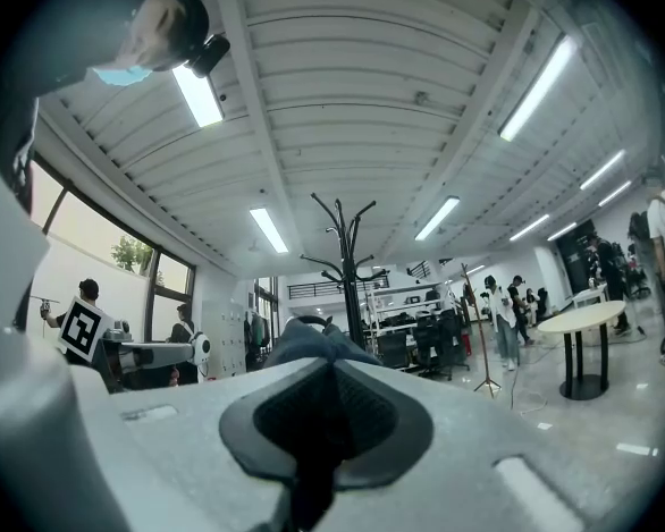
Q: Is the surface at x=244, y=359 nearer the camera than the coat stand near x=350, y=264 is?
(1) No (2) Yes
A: 1
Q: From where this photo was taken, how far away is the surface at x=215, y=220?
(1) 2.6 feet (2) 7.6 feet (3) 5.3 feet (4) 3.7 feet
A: 2
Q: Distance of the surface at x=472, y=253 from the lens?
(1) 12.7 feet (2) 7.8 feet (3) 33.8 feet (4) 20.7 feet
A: 1
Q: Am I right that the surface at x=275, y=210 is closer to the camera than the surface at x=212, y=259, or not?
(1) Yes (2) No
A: 1
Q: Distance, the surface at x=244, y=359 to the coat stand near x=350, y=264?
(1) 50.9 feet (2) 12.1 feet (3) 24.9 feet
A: 2
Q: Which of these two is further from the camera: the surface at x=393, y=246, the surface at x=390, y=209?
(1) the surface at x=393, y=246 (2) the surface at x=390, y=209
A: 1
